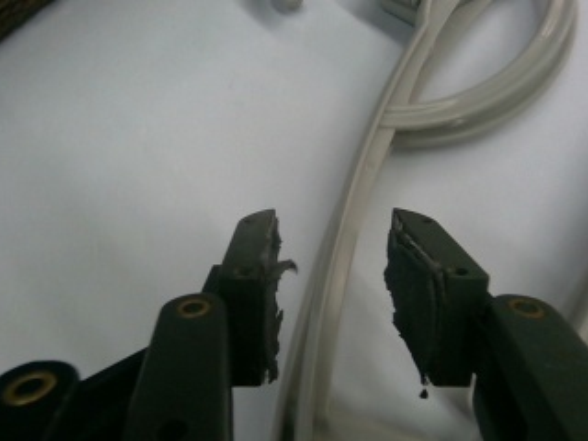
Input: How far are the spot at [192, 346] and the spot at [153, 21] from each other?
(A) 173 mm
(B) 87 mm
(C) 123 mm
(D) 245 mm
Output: A
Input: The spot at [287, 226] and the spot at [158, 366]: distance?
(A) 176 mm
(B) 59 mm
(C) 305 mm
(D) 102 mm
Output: D
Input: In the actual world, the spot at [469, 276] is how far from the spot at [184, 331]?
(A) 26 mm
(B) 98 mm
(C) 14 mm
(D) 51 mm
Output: D
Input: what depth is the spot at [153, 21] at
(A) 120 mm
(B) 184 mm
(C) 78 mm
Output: B
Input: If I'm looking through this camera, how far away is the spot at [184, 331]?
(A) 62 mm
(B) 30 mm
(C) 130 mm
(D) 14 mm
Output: A
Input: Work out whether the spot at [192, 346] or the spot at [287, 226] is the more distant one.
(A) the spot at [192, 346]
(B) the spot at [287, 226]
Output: B
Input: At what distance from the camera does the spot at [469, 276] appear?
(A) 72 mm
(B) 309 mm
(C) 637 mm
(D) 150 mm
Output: A
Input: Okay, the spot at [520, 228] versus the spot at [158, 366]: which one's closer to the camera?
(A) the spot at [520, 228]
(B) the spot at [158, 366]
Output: B
